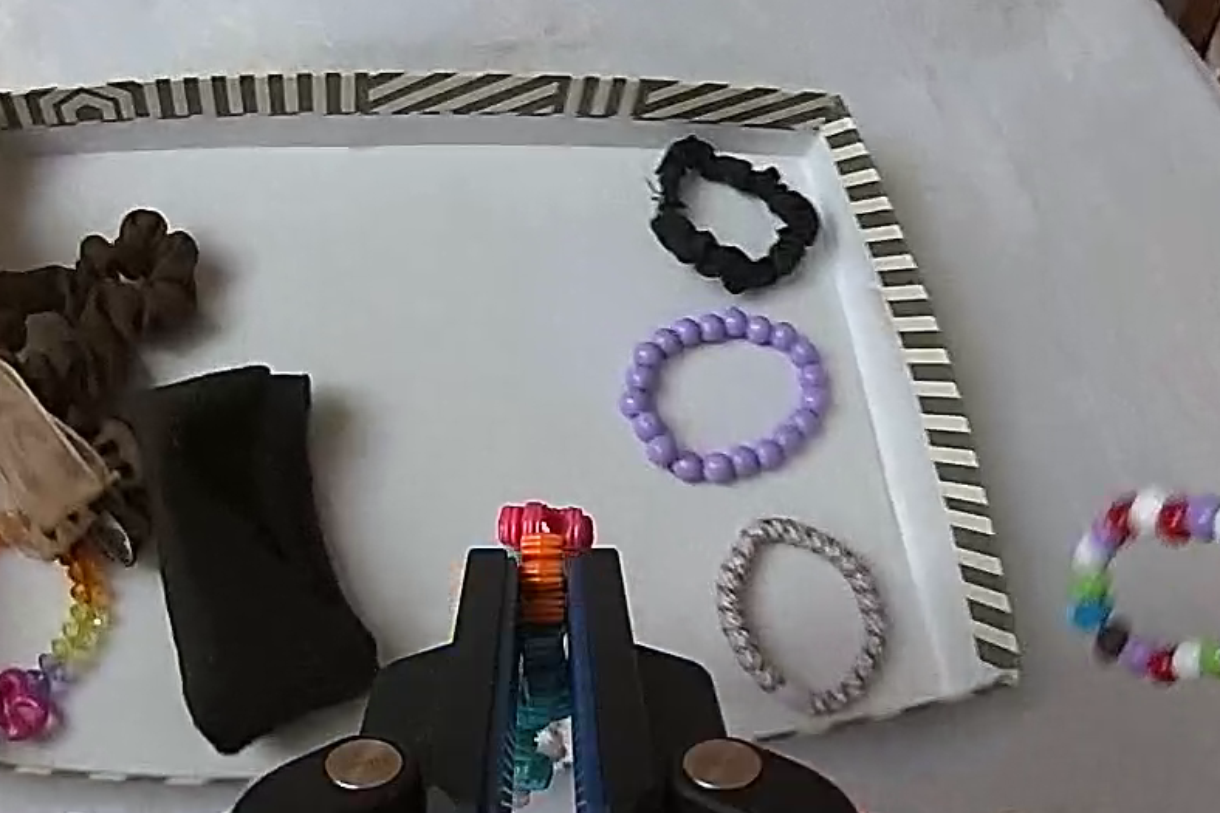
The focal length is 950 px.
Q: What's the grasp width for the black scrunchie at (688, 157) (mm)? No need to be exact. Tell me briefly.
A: Probably around 61 millimetres.
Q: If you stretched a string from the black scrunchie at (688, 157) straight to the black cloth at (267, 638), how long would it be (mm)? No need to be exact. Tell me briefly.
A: About 227 millimetres.
